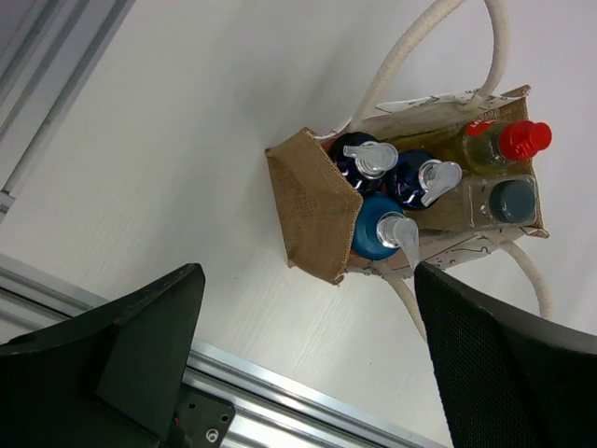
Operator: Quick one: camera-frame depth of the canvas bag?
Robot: 357 millimeters or so.
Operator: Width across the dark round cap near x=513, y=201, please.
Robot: Roughly 37 millimeters.
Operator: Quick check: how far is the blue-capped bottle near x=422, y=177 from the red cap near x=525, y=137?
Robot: That's roughly 77 millimeters.
